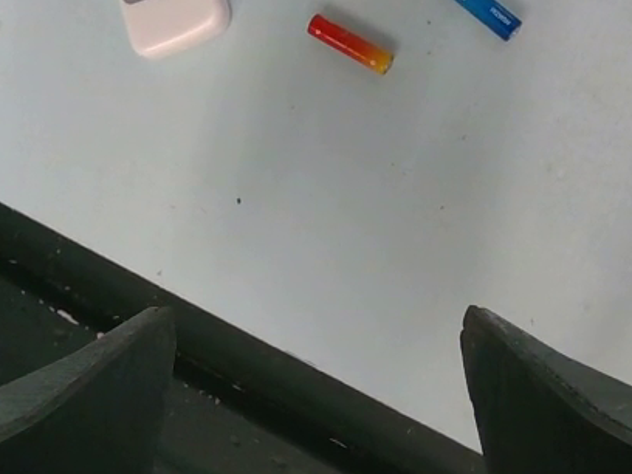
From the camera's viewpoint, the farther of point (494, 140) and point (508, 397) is point (494, 140).
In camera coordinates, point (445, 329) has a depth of 28.6 centimeters.
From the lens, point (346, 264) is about 29.9 centimeters away.
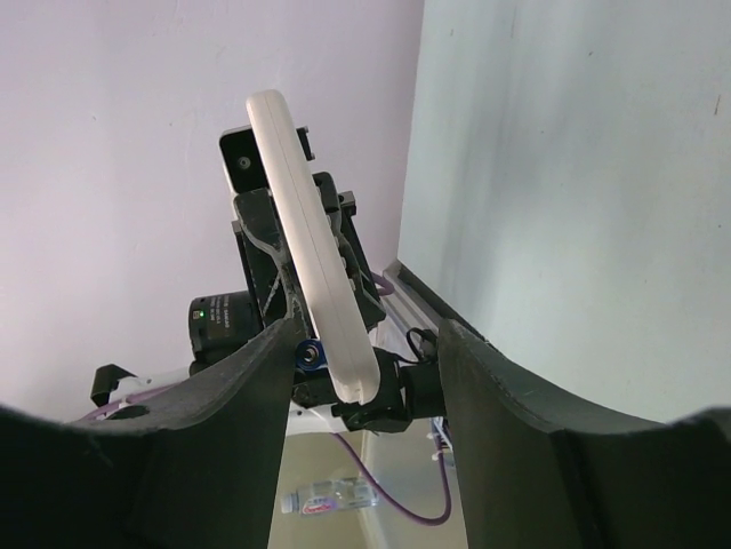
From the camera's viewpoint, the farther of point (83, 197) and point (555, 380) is point (83, 197).
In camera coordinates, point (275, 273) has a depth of 25.2 centimeters.
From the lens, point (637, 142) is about 29.3 centimeters away.
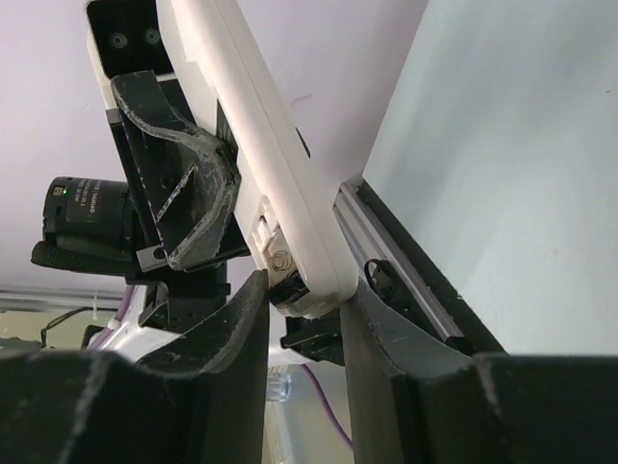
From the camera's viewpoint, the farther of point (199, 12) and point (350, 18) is point (350, 18).
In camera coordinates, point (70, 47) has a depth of 53.0 centimeters.
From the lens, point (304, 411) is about 76.8 centimeters away.
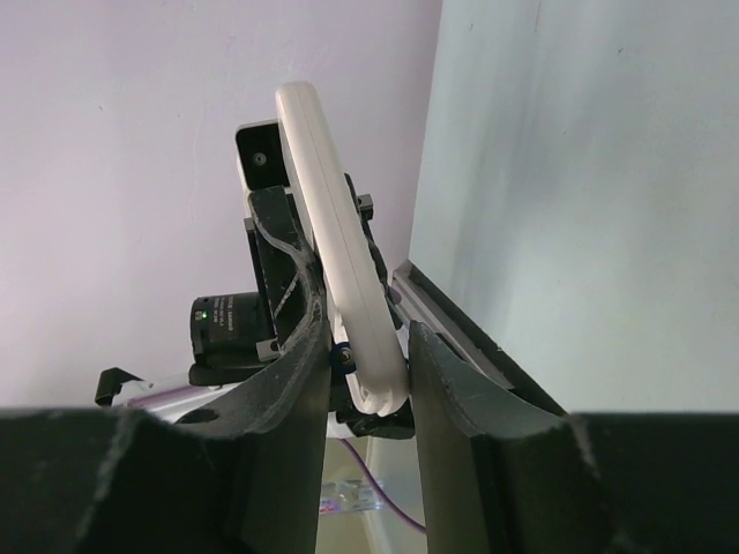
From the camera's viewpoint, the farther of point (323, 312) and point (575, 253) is point (575, 253).
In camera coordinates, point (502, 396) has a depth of 8.5 centimeters.
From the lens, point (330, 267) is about 15.2 centimeters away.
